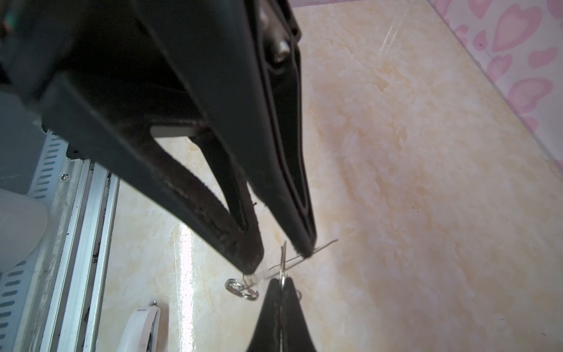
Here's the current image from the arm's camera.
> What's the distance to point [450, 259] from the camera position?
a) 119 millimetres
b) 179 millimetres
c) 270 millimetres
c
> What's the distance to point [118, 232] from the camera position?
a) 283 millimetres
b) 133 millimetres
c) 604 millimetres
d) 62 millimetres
a
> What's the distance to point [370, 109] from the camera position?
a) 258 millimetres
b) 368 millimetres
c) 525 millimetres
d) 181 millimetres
b
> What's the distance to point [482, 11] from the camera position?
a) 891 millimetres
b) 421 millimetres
b
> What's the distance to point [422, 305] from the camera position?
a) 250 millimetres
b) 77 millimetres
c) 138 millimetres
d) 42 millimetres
a
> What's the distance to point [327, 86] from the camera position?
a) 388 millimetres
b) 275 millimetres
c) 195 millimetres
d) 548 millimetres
a
